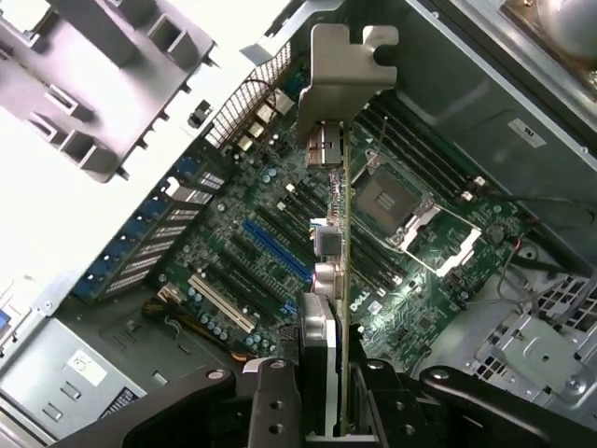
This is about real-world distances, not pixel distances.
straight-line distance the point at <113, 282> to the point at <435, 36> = 12.2 inches
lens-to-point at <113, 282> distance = 11.9 inches
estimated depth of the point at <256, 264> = 15.5 inches
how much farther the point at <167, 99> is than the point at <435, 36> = 5.9 inches
